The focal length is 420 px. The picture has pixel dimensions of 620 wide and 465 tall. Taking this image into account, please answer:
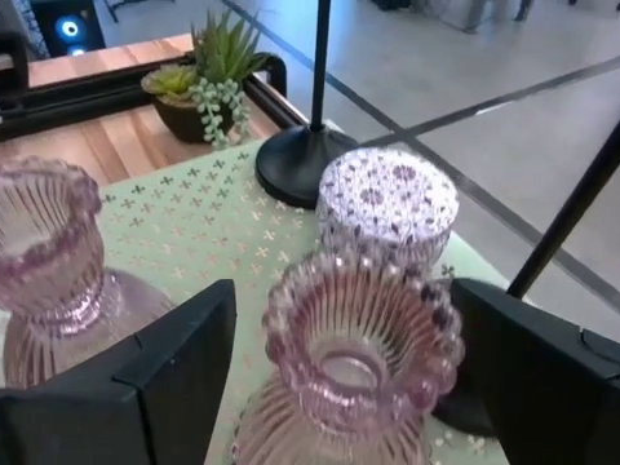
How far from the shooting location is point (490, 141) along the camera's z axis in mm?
2022

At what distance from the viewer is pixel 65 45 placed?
6.005ft

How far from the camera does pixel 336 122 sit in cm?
206.1

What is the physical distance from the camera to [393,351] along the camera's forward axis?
0.295ft

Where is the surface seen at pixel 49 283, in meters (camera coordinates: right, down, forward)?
(-0.062, 0.012, 0.099)

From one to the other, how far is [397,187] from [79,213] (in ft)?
0.420

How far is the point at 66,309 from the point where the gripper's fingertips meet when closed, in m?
0.076

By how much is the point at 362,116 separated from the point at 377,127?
11.1 cm

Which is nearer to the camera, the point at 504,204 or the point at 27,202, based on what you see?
the point at 27,202

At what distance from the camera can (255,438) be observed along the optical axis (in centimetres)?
13.1

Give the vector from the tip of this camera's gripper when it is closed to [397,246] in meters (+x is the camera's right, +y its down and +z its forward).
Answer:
(0.024, -0.013, 0.060)

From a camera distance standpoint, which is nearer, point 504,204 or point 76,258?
point 76,258

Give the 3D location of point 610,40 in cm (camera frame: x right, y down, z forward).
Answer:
(214.0, -136.6, 294.8)

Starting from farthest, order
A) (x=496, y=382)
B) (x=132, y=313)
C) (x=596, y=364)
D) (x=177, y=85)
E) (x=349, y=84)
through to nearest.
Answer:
1. (x=349, y=84)
2. (x=177, y=85)
3. (x=132, y=313)
4. (x=496, y=382)
5. (x=596, y=364)

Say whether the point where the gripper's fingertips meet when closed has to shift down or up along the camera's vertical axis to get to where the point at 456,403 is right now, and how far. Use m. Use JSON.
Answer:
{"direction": "down", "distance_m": 0.044}

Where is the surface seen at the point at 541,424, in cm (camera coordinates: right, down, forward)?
(4.1, 3.4, 7.3)

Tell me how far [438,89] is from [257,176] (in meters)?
2.348

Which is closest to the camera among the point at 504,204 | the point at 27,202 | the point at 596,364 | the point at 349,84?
the point at 596,364

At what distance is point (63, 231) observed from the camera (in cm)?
9.7

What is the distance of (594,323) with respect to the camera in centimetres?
134.2

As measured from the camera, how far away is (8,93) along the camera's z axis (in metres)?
0.324

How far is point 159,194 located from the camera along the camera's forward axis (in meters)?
0.233

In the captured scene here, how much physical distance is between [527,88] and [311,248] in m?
2.675

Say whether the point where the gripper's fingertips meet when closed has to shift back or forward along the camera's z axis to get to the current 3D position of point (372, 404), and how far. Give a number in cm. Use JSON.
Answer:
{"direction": "back", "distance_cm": 2.7}

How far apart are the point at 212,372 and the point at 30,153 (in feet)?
1.620

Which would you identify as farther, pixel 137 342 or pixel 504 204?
pixel 504 204

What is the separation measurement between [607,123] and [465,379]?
2.628m
